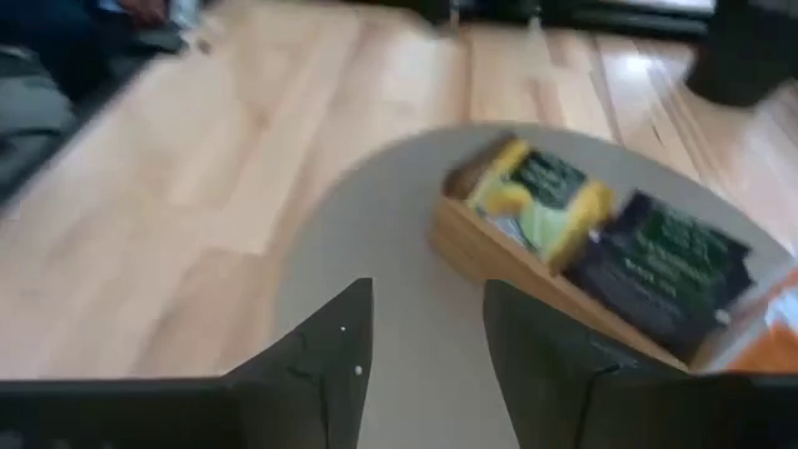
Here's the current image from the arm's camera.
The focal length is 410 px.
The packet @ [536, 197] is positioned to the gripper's right.
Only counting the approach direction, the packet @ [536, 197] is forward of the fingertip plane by 15 centimeters.
